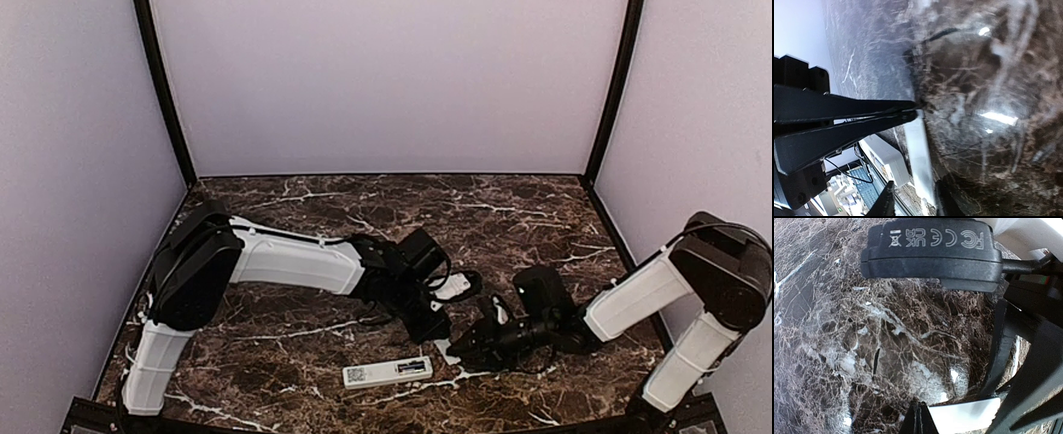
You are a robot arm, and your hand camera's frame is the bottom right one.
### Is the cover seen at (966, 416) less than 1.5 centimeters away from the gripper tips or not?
Nope

